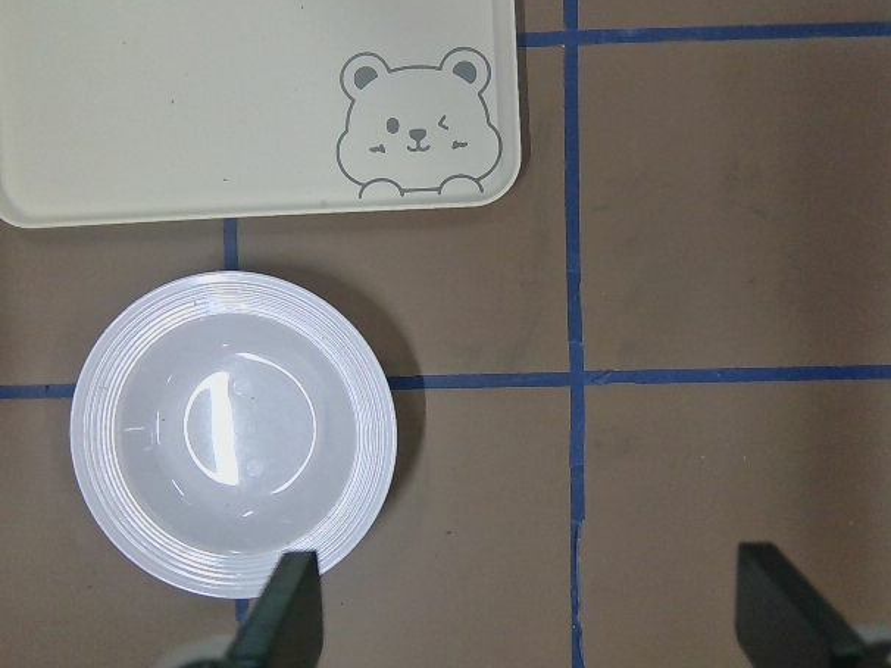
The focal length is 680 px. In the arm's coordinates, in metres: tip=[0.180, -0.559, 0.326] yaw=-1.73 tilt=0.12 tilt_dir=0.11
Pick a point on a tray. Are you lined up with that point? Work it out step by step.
Tray: pixel (174, 90)
Spot straight below the gripper: (507, 405)
Gap right in the picture ≈ -0.230 m
Gap up in the picture ≈ 0.225 m
Picture right, in the arm's axes = (cos(yaw), sin(yaw)) = (cos(-1.73), sin(-1.73)) = (-0.159, -0.987)
Picture up, in the arm's axes = (-sin(yaw), cos(yaw)) = (0.987, -0.159)
Move = gap right × picture right + gap up × picture up = -0.230 × (-0.159, -0.987) + 0.225 × (0.987, -0.159) = (0.259, 0.191) m
Goal = tip + move = (0.180, -0.559) + (0.259, 0.191) = (0.439, -0.368) m
Length of the move = √(0.259² + 0.191²) = 0.322 m
Lined up (within 0.02 m)? 0.322 ≥ 0.02, so no
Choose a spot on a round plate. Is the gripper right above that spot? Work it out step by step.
Round plate: pixel (233, 414)
Spot straight below the gripper: (507, 405)
Gap right in the picture ≈ -0.194 m
Gap up in the picture ≈ -0.002 m
Picture right, in the arm's axes = (cos(yaw), sin(yaw)) = (cos(-1.73), sin(-1.73)) = (-0.159, -0.987)
Picture up, in the arm's axes = (-sin(yaw), cos(yaw)) = (0.987, -0.159)
Move = gap right × picture right + gap up × picture up = -0.194 × (-0.159, -0.987) + (-0.002) × (0.987, -0.159) = (0.029, 0.192) m
Goal = tip + move = (0.180, -0.559) + (0.029, 0.192) = (0.209, -0.367) m
Length of the move = √(0.029² + 0.192²) = 0.194 m
Lined up (within 0.02 m)? 0.194 ≥ 0.02, so no
